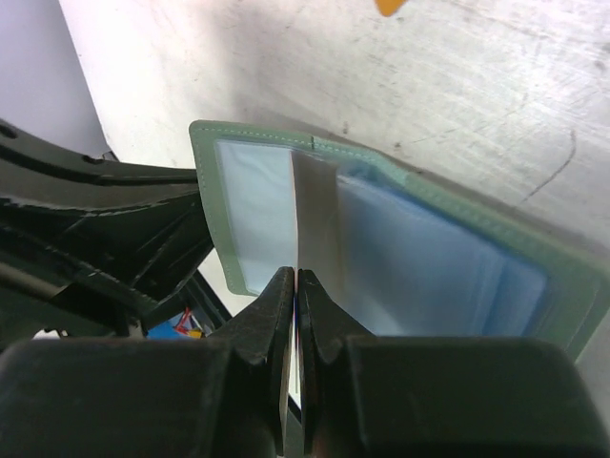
the grey-green folding card holder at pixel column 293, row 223 from gripper fingertips (cm)	2.9
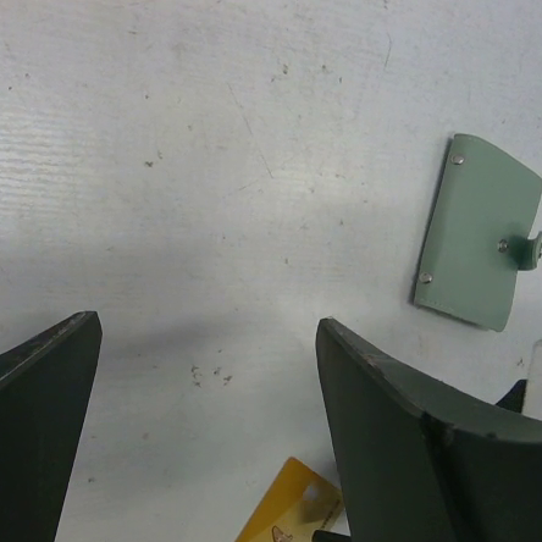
the gold credit card at pixel column 302, row 503 from gripper fingertips (cm)	16.4
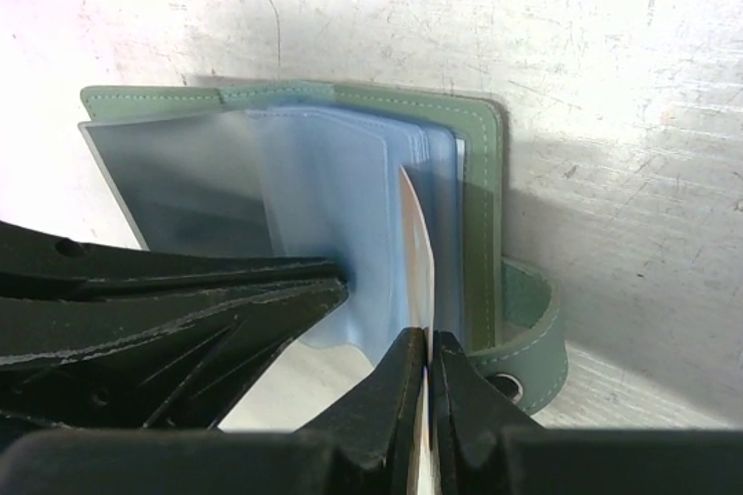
the grey-green folding card holder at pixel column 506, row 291 from gripper fingertips (cm)	2.6
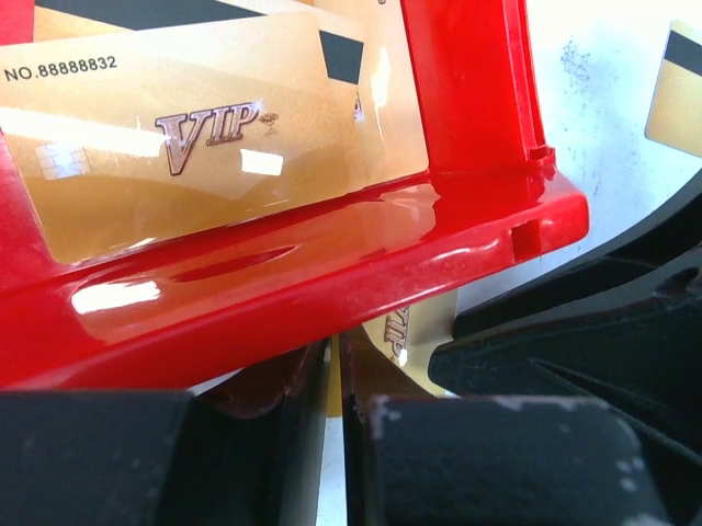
the gold credit card at pixel column 674, row 126 from gripper fingertips (cm)	19.2
